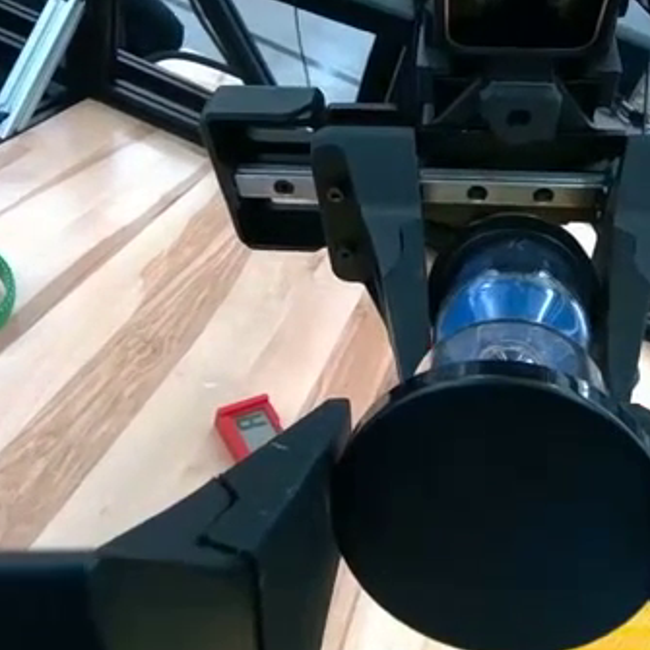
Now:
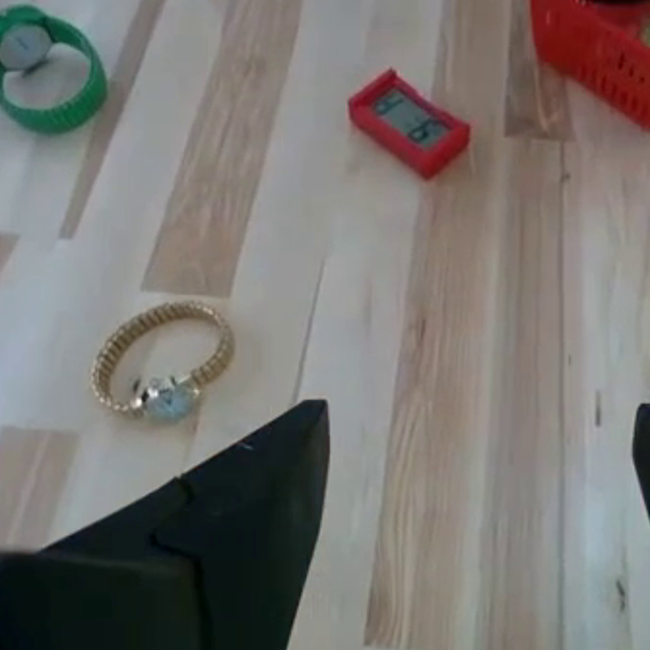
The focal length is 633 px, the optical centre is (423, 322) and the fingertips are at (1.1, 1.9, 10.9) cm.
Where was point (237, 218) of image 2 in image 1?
[66, 483]
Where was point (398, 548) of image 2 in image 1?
out of view
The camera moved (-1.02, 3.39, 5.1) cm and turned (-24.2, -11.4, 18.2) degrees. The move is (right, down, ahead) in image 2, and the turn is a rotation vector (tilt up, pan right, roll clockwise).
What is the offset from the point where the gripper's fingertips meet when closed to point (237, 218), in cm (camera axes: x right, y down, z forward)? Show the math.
In image 1: (66, 483)
Lens distortion: small
Without the rotation = (66, 483) rotated by (24.2, 11.4, -18.2) degrees = (247, 286)
Disparity in y = 286 − 218 = 68 px
Pixels from centre = 286 − 322 = -36 px
Depth = (focal length × move down − pixels from centre × move ahead) / disparity = (633 × 3.39 − (-36) × 5.1) / 68 = (2145.87 − (-183.6)) / 68 = 2329.47 / 68 = 34.3 cm
Right of the camera = (x − centre x) × depth / focal length = (237 − 423) × 34.3 / 633 = -10.1 cm
Down from the camera = (y − centre y) × depth / focal length = (218 − 322) × 34.3 / 633 = -5.6 cm
Offset = (right, down, depth) − fingertips = (-10.1, -5.6, 34.3) − (1.1, 1.9, 10.9) = (-11.2, -7.5, 23.4) cm
Between the fingers? no
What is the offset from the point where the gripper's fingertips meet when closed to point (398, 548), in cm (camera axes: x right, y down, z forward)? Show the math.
In image 1: out of view, so can't triangulate
Depth by eye ≈ 26.4 cm
Right of the camera = (x − centre x) × depth / focal length = (398 − 423) × 26.4 / 633 = -1.0 cm
Down from the camera = (y − centre y) × depth / focal length = (548 − 322) × 26.4 / 633 = 9.4 cm
Offset = (right, down, depth) − fingertips = (-1.0, 9.4, 26.4) − (1.1, 1.9, 10.9) = (-2.1, 7.5, 15.5) cm
Between the fingers? no
